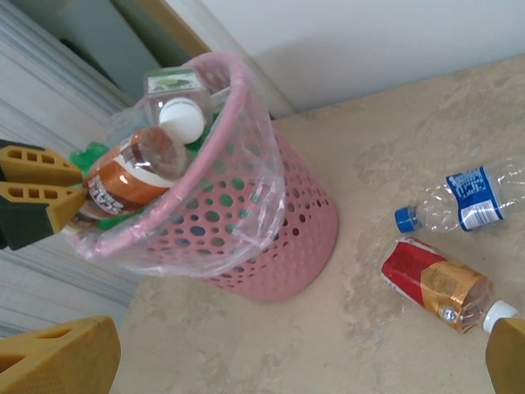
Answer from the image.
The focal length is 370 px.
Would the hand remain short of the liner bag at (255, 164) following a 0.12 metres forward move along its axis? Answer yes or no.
yes

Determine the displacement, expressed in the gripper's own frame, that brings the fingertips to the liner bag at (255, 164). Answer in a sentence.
It's 0.047 metres left, 0.057 metres down and 0.265 metres forward in the gripper's frame.

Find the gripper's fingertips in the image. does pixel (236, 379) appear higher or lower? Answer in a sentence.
Pixel (236, 379) is lower in the image.

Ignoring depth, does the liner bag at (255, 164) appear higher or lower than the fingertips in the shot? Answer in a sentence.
In the shot, the liner bag at (255, 164) appears higher than the fingertips.

